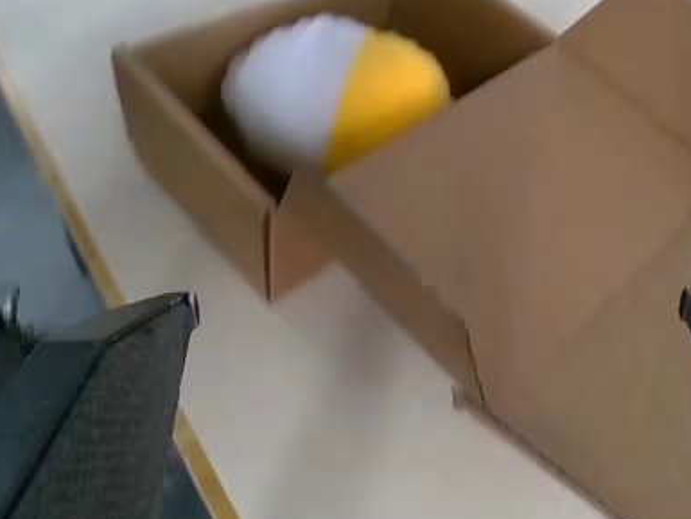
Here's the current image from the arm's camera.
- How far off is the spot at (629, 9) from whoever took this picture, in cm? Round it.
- Somewhere near 26 cm.
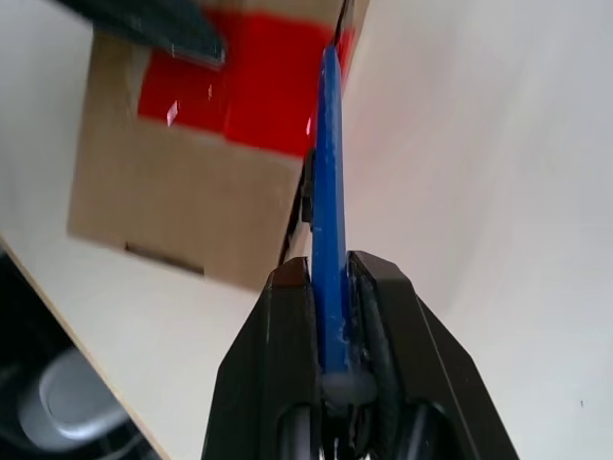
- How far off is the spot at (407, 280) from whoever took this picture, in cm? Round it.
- Somewhere near 8 cm.
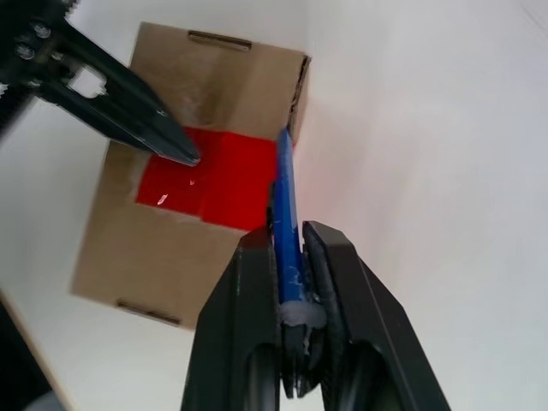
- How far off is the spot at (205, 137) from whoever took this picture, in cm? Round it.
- Somewhere near 16 cm.
